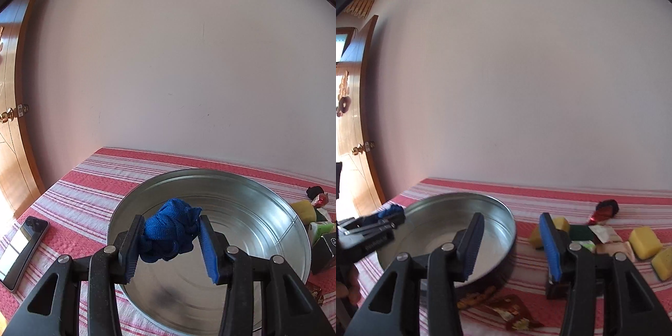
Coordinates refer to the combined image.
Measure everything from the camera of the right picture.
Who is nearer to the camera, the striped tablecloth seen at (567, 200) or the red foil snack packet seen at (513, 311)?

the red foil snack packet

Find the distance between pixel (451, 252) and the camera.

roughly 6.9cm

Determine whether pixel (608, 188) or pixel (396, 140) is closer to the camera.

pixel (608, 188)

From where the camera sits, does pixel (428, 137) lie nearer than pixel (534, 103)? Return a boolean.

false

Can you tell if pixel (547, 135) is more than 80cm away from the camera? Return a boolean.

false

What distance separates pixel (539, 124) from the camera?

roughly 42.5cm

